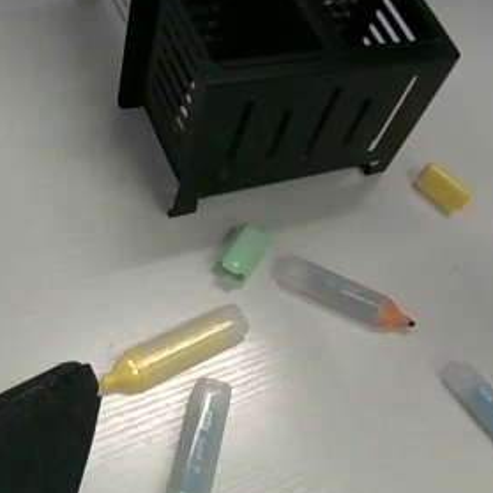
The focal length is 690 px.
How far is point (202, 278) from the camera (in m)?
0.462
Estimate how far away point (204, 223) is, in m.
0.482
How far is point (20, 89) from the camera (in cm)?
47.9
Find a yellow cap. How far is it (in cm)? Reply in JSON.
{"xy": [444, 184], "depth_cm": 55.8}
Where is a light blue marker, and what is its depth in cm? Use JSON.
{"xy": [479, 401], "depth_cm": 47.8}
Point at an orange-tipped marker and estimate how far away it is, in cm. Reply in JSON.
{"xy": [343, 292], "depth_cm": 48.2}
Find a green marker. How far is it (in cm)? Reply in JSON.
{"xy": [193, 458], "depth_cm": 39.3}
